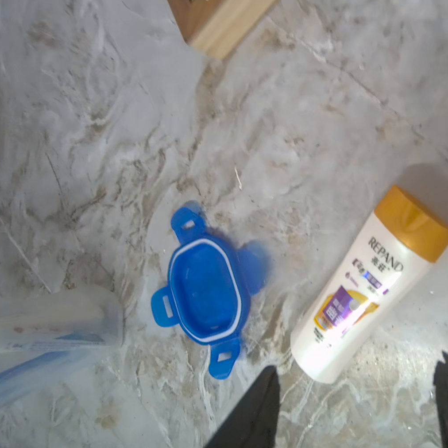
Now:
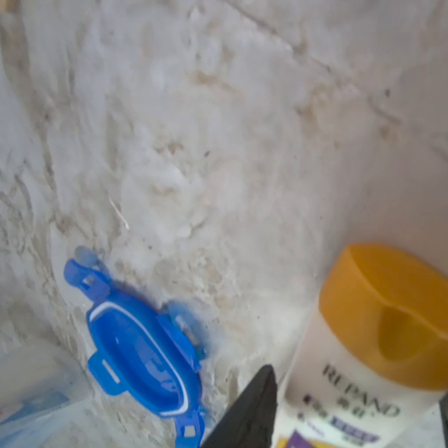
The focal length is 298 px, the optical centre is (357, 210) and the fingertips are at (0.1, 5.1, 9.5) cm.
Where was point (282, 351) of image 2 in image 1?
[326, 274]
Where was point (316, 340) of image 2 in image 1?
[369, 227]
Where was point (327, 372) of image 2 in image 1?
[371, 241]
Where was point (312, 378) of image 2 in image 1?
[360, 248]
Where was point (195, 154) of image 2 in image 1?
[310, 144]
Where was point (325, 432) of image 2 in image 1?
[359, 283]
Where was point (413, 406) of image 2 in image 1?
[411, 265]
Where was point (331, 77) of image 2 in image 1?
[396, 116]
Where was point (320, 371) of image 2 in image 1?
[367, 242]
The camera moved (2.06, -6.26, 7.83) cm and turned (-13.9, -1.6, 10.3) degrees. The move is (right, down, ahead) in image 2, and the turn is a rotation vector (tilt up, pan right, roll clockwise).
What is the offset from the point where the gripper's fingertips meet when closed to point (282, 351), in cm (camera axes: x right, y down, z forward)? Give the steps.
In image 1: (326, 274)
Lens distortion: small
Corrected for the turn = (326, 274) rotated by (13.9, 1.6, -10.3) degrees = (340, 205)
Disparity in y = 205 - 351 = -146 px
Pixels from centre = 205 - 210 = -5 px
Depth = (focal length · move down - pixels from centre · move ahead) / disparity = (298 · (-6.26) - (-5) · 7.83) / (-146) = (-1865.48 - (-39.15)) / (-146) = -1826.33 / (-146) = 12.5 cm
Right of the camera ≈ -3.1 cm
Down from the camera ≈ 5.5 cm
From the fingertips = (right, down, depth) - fingertips = (-3.1, 5.5, 12.5) - (0.1, 5.1, 9.5) = (-3.2, 0.4, 3.0) cm
Would closing now pinch that exact spot? no
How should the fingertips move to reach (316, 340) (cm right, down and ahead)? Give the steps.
In image 1: (369, 227)
Lens distortion: small
Corrected for the turn = (369, 227) rotated by (13.9, 1.6, -10.3) degrees = (374, 151)
Disparity in y = 151 - 340 = -189 px
Pixels from centre = 151 - 210 = -59 px
Depth = (focal length · move down - pixels from centre · move ahead) / disparity = (298 · (-6.26) - (-59) · 7.83) / (-189) = (-1865.48 - (-461.97)) / (-189) = -1403.51 / (-189) = 7.4 cm
Right of the camera ≈ -1.0 cm
Down from the camera ≈ 3.0 cm
From the fingertips = (right, down, depth) - fingertips = (-1.0, 3.0, 7.4) - (0.1, 5.1, 9.5) = (-1.1, -2.1, -2.1) cm
Would closing now pinch that exact spot? no
